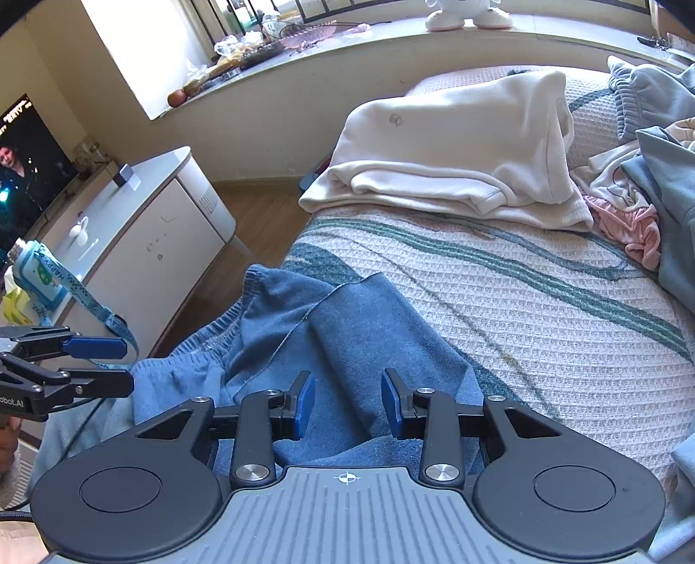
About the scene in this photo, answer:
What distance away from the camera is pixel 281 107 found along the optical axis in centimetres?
86.7

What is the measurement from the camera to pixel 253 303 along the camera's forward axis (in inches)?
12.07

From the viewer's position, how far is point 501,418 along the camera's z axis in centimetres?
7.5

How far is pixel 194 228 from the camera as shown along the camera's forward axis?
689 millimetres

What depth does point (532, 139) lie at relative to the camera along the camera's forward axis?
263mm

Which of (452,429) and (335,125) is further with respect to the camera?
(335,125)

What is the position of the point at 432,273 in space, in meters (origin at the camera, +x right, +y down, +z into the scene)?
(0.072, -0.023, 0.275)

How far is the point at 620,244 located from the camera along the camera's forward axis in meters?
0.228

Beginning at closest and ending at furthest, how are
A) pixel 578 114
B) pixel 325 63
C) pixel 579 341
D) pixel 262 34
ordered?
pixel 579 341, pixel 578 114, pixel 325 63, pixel 262 34

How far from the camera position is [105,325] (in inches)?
20.31

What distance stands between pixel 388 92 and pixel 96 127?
6.313 feet

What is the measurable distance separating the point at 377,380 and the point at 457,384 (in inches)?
2.12

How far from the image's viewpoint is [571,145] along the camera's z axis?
28.8cm

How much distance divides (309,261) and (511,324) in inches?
7.97

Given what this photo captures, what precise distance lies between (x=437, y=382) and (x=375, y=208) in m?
0.212

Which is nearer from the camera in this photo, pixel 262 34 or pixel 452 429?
pixel 452 429

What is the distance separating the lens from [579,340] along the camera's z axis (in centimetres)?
20.2

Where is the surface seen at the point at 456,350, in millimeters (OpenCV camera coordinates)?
(79, 37, 229)

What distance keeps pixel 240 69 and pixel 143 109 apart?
1.870 ft

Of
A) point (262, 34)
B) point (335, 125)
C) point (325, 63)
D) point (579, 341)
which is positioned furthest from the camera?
point (262, 34)

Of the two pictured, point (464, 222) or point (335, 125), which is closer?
point (464, 222)

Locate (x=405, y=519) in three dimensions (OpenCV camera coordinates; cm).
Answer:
(0.9, 3.4, 4.2)

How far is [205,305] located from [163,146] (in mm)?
945
